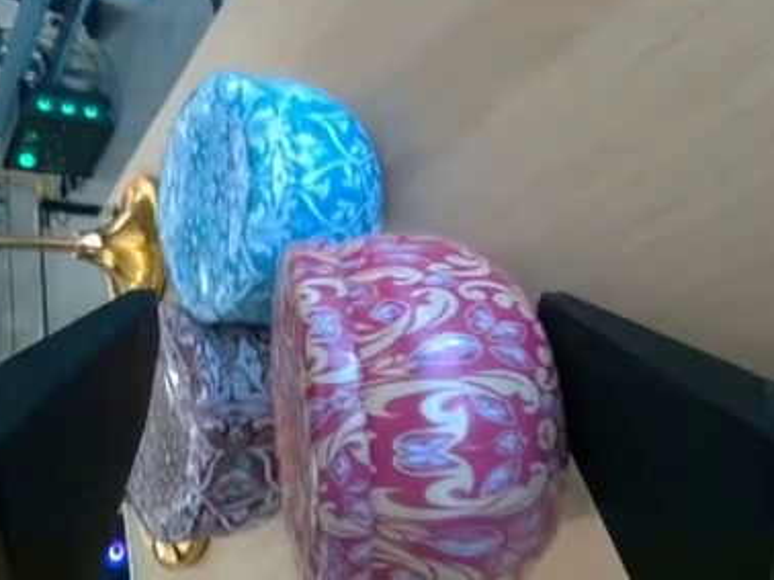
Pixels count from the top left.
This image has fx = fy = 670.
In this frame, does nudging the blue patterned jar at pixel <261, 185> right put more distance between it and the gripper? (yes/no) No.
Find the red patterned jar at pixel <414, 394> in the image. Is the blue patterned jar at pixel <261, 185> to the right or left of it? left
In the picture, does the path from the red patterned jar at pixel <414, 394> to the blue patterned jar at pixel <261, 185> go down or up? up
